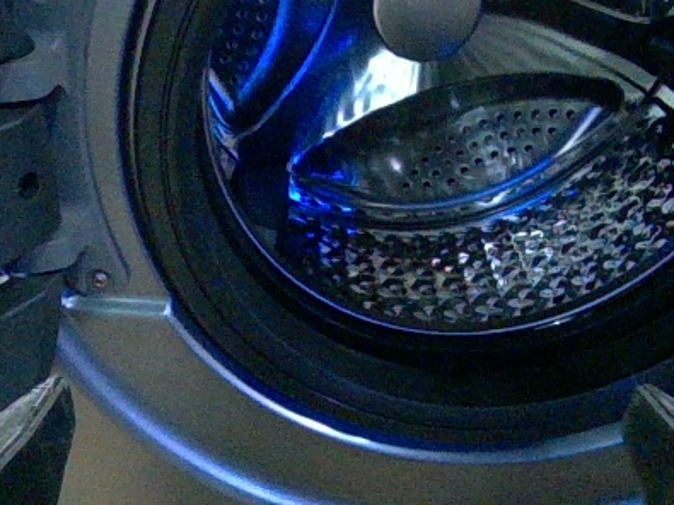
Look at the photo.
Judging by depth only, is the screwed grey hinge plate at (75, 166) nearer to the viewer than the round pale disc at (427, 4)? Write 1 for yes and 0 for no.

1

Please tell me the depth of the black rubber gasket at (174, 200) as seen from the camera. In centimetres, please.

I'd estimate 34.6 centimetres.

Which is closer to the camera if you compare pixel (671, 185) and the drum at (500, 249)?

The closer one is pixel (671, 185).

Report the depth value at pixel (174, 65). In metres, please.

Looks like 0.308 metres.

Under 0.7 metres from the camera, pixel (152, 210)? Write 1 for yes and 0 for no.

1

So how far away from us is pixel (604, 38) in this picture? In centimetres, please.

Roughly 73.8 centimetres from the viewpoint.

